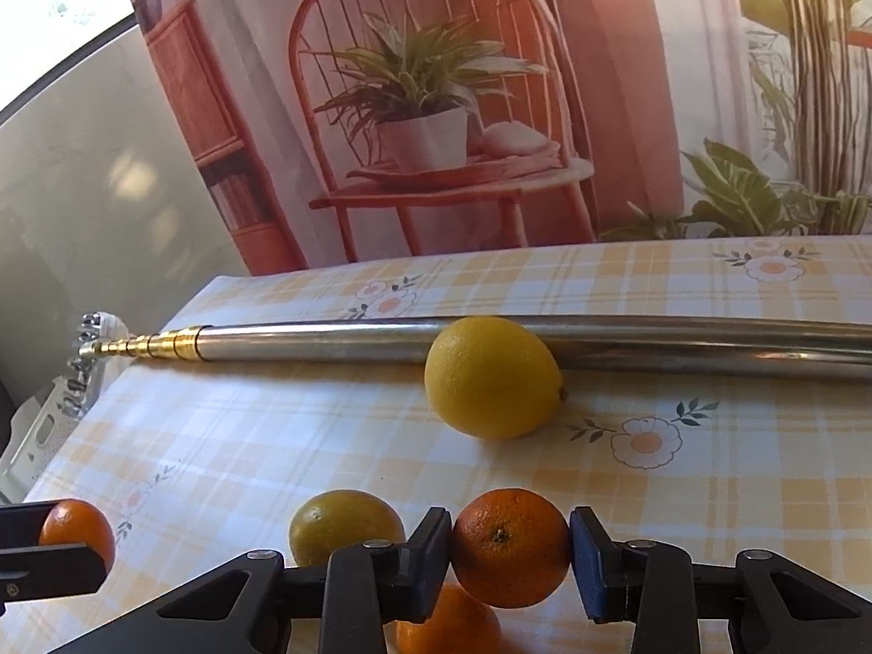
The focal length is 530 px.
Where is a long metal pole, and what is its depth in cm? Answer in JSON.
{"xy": [748, 344], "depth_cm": 22.2}
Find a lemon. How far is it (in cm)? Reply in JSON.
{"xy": [493, 376], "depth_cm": 22.1}
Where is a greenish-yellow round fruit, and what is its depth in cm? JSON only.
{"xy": [344, 525], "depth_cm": 18.1}
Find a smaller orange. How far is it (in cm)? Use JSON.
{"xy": [510, 550], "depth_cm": 12.4}
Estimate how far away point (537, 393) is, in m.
0.225
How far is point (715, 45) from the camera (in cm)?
44.1
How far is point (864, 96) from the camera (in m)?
0.397
